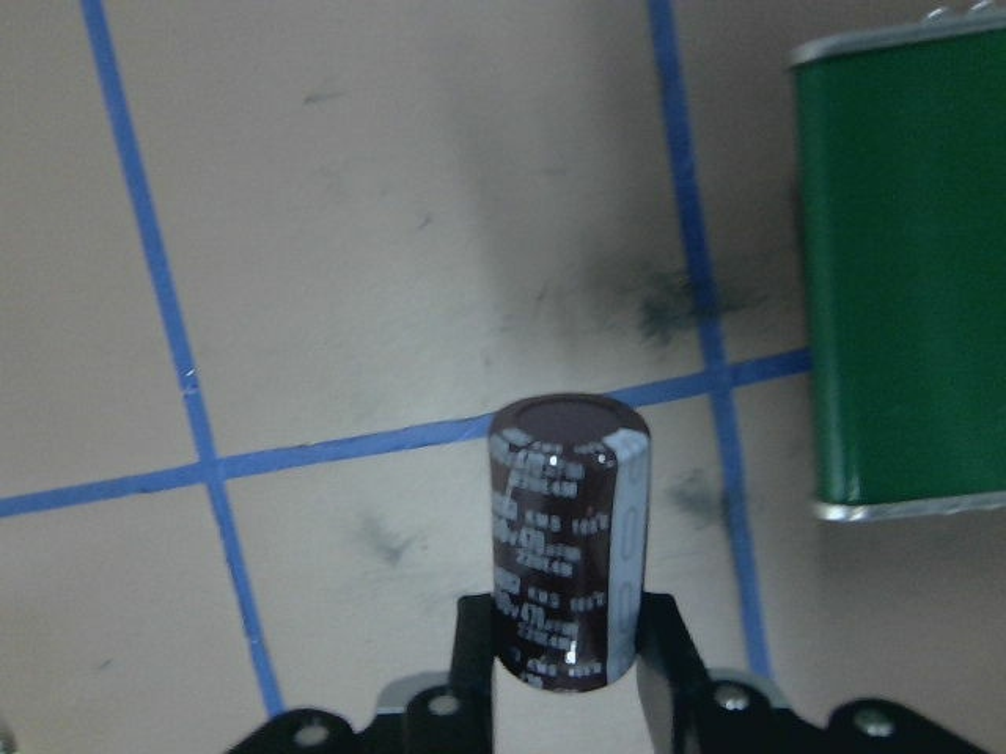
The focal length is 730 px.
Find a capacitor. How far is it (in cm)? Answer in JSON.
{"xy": [571, 451], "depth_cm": 12.9}
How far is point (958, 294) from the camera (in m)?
0.237
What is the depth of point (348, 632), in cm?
35.6
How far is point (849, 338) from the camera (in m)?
0.255
